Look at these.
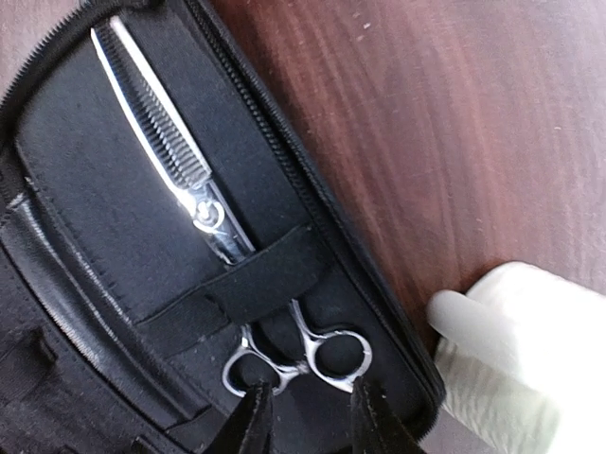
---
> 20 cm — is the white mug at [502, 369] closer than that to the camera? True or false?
true
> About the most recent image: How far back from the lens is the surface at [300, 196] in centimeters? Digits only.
10.2
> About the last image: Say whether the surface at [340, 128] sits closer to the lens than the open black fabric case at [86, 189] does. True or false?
false
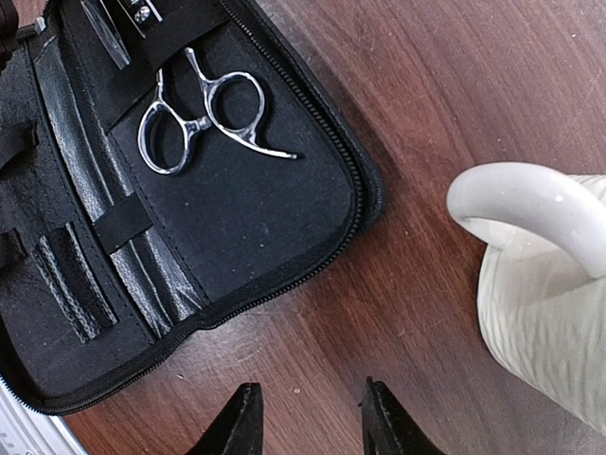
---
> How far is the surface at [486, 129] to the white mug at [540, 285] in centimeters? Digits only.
7.8
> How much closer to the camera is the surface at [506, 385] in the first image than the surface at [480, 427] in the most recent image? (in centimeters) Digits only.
3.2
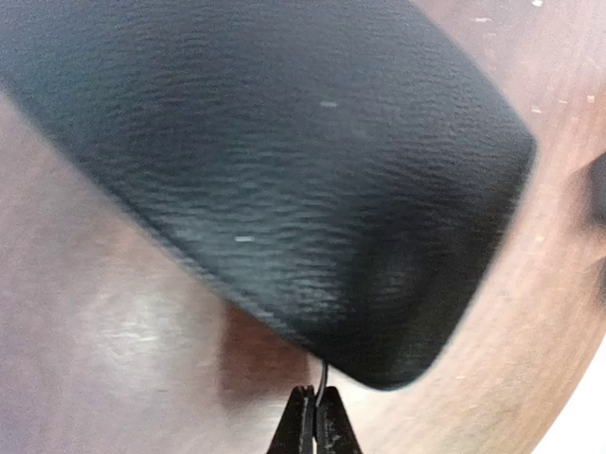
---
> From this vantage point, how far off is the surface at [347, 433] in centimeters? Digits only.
6.6
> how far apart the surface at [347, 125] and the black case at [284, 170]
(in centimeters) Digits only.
2.6
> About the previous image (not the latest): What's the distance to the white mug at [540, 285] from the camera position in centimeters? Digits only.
8.5
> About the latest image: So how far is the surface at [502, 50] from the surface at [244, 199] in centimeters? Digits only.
13.5
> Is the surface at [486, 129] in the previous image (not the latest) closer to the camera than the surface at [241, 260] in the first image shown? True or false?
false
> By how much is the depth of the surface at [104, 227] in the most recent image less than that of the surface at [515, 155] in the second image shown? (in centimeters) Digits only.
3.8
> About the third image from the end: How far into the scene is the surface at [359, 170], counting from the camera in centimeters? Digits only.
13.1
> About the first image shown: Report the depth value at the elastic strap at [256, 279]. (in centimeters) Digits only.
10.6
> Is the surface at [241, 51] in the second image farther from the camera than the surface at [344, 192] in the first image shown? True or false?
false
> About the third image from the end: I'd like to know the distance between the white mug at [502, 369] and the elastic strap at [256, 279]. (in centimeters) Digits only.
10.6
